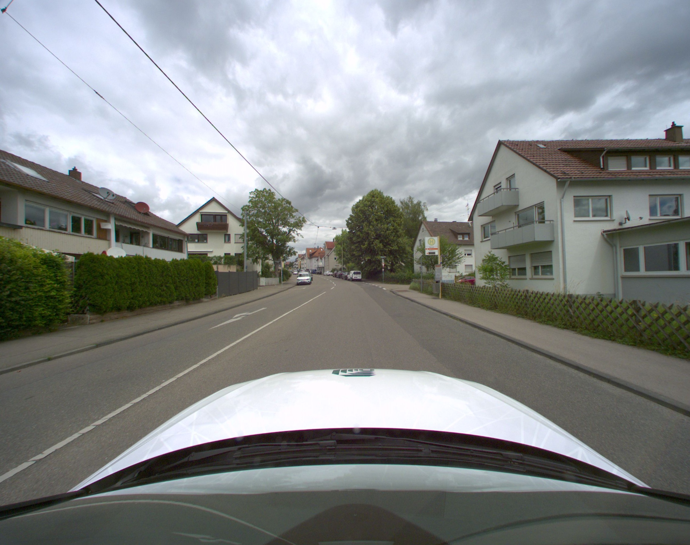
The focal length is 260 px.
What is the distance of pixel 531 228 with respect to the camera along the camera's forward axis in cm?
1450

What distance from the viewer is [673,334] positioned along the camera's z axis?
14.7 feet

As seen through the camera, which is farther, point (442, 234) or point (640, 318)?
point (442, 234)

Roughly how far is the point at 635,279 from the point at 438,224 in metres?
38.9

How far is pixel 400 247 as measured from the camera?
45.2 metres

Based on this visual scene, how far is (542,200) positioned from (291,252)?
2862 centimetres

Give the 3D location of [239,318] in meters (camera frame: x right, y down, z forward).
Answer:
(-4.24, 1.80, 9.89)

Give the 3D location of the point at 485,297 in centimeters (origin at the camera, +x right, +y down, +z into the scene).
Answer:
(544, 107, 1035)

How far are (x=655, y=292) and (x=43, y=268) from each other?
24.1m

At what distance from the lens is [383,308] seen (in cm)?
1082

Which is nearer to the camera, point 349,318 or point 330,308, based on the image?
point 349,318

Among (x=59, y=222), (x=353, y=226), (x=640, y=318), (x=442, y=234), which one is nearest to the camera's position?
(x=640, y=318)

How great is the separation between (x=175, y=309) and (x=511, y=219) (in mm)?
21229

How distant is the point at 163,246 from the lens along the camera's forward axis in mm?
25603

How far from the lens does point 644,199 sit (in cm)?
1414

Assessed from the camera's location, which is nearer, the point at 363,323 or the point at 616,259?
the point at 363,323

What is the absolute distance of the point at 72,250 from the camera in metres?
15.0

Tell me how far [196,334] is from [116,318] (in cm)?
572

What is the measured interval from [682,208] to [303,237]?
112 ft

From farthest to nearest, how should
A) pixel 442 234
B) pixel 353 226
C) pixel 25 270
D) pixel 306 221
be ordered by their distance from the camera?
pixel 442 234 > pixel 353 226 > pixel 306 221 > pixel 25 270

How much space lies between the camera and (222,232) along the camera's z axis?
36.4 m

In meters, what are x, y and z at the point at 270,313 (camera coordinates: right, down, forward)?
(-3.26, 1.72, 10.58)

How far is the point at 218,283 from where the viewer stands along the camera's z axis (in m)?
18.2
